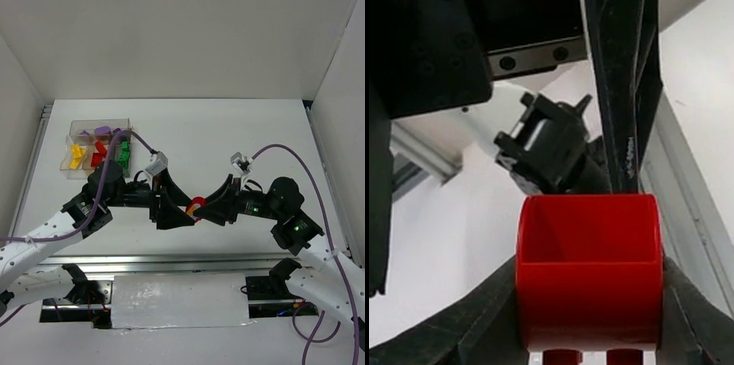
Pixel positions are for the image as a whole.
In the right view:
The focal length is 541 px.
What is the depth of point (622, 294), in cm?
11.8
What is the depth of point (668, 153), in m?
0.601
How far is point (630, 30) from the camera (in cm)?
14.1
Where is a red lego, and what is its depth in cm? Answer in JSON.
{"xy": [589, 271], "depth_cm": 11.8}
